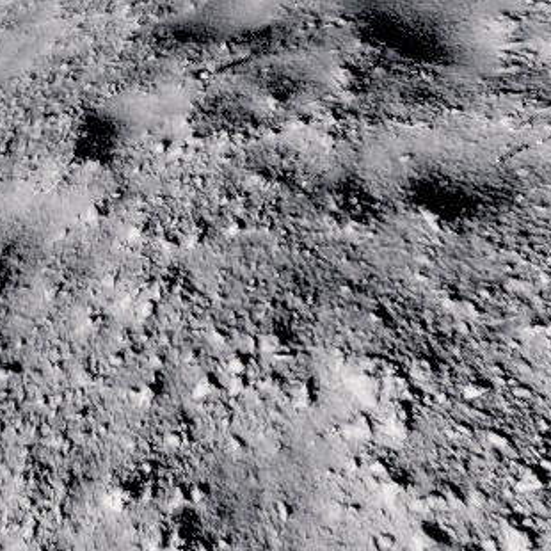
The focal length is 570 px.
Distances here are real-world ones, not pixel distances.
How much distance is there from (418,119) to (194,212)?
114 centimetres

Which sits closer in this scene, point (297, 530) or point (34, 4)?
point (297, 530)

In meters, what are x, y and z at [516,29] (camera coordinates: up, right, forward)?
(1.25, 1.22, 2.68)

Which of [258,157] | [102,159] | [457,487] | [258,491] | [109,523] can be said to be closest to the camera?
[457,487]

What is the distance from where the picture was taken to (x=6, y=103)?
14.5ft

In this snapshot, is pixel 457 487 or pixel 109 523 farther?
pixel 109 523

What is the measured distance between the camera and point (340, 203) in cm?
240

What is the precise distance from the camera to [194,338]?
2.24 metres

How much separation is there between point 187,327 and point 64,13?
14.9 ft

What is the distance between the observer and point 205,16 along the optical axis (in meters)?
4.13

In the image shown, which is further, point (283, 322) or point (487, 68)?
point (487, 68)

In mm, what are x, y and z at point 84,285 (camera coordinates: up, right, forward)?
(-23, -865, 2671)

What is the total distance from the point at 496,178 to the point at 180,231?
141cm

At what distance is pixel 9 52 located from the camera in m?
5.22

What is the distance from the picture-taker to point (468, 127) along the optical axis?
7.86 feet

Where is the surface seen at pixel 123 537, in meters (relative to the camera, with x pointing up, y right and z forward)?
(-0.78, -0.46, 1.89)

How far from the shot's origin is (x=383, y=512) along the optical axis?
1641 mm

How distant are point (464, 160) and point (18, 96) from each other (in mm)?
3649

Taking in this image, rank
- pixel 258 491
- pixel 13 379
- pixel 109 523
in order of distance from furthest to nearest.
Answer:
pixel 13 379, pixel 109 523, pixel 258 491

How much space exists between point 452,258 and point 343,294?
1.35 ft

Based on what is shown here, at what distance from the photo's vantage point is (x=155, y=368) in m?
2.22

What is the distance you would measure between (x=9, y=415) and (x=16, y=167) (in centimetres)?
188

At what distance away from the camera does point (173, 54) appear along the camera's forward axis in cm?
390
